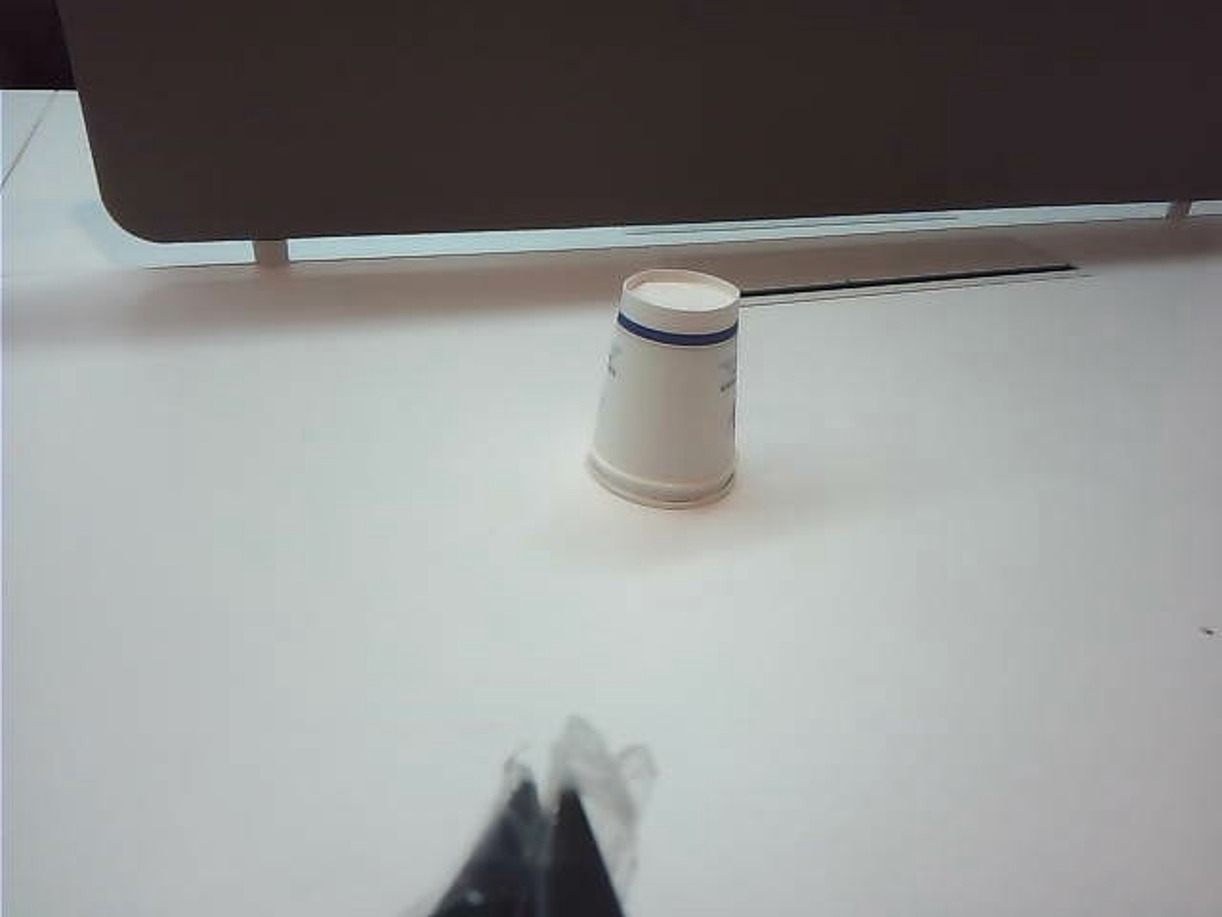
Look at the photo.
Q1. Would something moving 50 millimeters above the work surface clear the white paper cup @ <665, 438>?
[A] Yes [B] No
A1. B

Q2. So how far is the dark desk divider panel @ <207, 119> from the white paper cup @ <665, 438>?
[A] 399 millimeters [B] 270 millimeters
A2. A

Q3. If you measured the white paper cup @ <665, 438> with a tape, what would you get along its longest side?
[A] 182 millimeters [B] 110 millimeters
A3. B

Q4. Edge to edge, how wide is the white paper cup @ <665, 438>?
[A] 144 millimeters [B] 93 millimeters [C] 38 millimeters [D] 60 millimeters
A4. D

